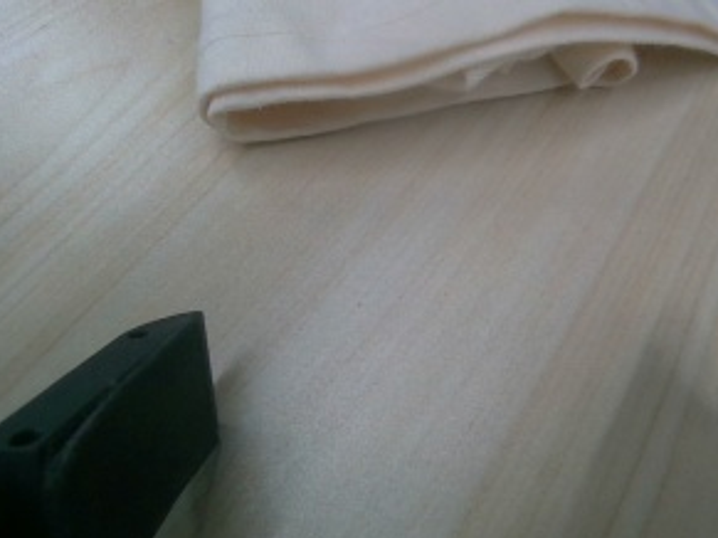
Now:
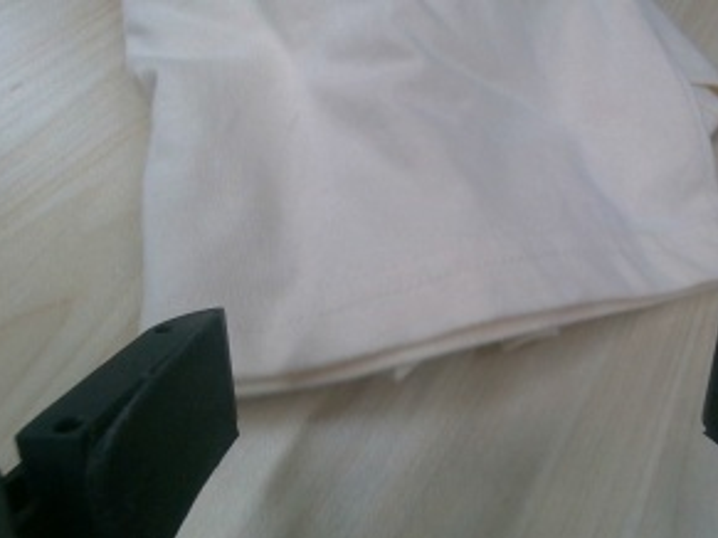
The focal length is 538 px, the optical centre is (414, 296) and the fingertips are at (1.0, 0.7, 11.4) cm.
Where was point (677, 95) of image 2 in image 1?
out of view
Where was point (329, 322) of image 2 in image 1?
[397, 27]
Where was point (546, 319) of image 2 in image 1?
[627, 29]
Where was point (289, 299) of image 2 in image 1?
[353, 9]
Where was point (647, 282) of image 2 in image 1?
out of view
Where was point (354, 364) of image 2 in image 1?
[422, 64]
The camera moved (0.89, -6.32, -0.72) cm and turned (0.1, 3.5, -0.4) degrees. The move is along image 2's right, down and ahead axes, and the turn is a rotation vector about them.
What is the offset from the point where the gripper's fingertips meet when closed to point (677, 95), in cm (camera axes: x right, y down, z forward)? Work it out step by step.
Match in image 1: out of view, so can't triangulate
Depth by eye ≈ 17.1 cm
Right of the camera = (x - centre x) × depth / focal length = (677 - 414) × 17.1 / 538 = 8.4 cm
Down from the camera = (y - centre y) × depth / focal length = (95 - 296) × 17.1 / 538 = -6.4 cm
Offset = (right, down, depth) - fingertips = (8.4, -6.4, 17.1) - (1.0, 0.7, 11.4) = (7.4, -7.1, 5.7) cm
Between the fingers? no
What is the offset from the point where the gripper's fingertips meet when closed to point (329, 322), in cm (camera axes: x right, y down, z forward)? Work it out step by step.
Match in image 1: (397, 27)
Lens distortion: small
Without the rotation = (397, 27) rotated by (-0.1, -3.5, 0.4) degrees = (366, 27)
Parallax in y = 27 - 322 = -295 px
Pixels from centre = 27 - 296 = -269 px
Depth = (focal length × move down - pixels from centre × move ahead) / parallax = (538 × (-6.32) - (-269) × (-0.72)) / (-295) = (-3400.16 - 193.68) / (-295) = -3593.84 / (-295) = 12.2 cm
Right of the camera = (x - centre x) × depth / focal length = (329 - 414) × 12.2 / 538 = -1.9 cm
Down from the camera = (y - centre y) × depth / focal length = (322 - 296) × 12.2 / 538 = 0.6 cm
Offset = (right, down, depth) - fingertips = (-1.9, 0.6, 12.2) - (1.0, 0.7, 11.4) = (-2.9, -0.1, 0.8) cm
Between the fingers? maybe
